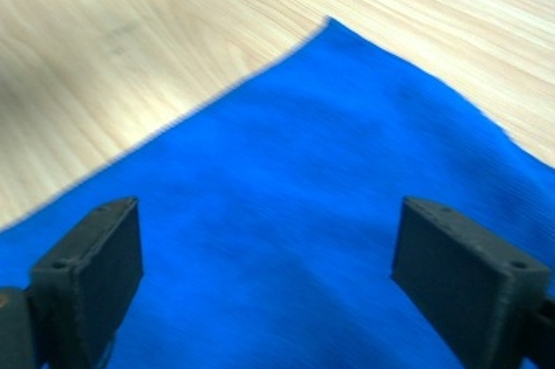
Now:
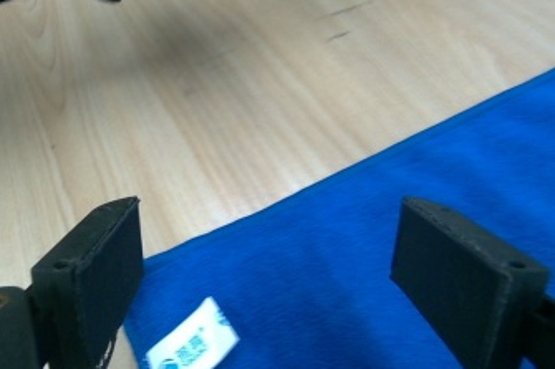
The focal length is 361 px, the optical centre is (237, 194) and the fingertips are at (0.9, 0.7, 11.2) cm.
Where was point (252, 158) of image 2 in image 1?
[21, 173]
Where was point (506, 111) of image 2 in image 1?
[248, 99]
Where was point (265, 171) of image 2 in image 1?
[31, 182]
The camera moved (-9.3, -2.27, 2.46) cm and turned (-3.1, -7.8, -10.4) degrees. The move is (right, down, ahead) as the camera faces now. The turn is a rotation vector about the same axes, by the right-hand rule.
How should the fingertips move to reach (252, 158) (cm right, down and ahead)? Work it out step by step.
Match in image 1: (21, 173)
Lens distortion: small
With the camera's turn undone = (21, 173) rotated by (3.1, 7.8, 10.4) degrees = (90, 123)
Shift in x = 90 - 252 = -162 px
Pixels from centre = 90 - 237 = -147 px
Depth = (focal length * move right - pixels from centre * move ahead) / shift = (361 * (-9.3) - (-147) * 2.46) / (-162) = (-3357.3 - (-361.62)) / (-162) = -2995.68 / (-162) = 18.5 cm
Right of the camera = (x - centre x) * depth / focal length = (252 - 237) * 18.5 / 361 = 0.8 cm
Down from the camera = (y - centre y) * depth / focal length = (158 - 194) * 18.5 / 361 = -1.8 cm
Offset = (right, down, depth) - fingertips = (0.8, -1.8, 18.5) - (0.9, 0.7, 11.2) = (-0.1, -2.5, 7.3) cm
Would the fingertips close on that exact spot? no
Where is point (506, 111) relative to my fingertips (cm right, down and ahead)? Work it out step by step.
Match in image 1: (248, 99)
Lens distortion: small
With the camera's turn undone = (248, 99) rotated by (3.1, 7.8, 10.4) degrees = (317, 84)
Shift in x = 317 - 506 = -189 px
Pixels from centre = 317 - 237 = 80 px
Depth = (focal length * move right - pixels from centre * move ahead) / shift = (361 * (-9.3) - 80 * 2.46) / (-189) = (-3357.3 - 196.8) / (-189) = -3554.1 / (-189) = 18.8 cm
Right of the camera = (x - centre x) * depth / focal length = (506 - 237) * 18.8 / 361 = 14.0 cm
Down from the camera = (y - centre y) * depth / focal length = (111 - 194) * 18.8 / 361 = -4.3 cm
Offset = (right, down, depth) - fingertips = (14.0, -4.3, 18.8) - (0.9, 0.7, 11.2) = (13.1, -5.0, 7.6) cm
Would the fingertips close on that exact spot? no
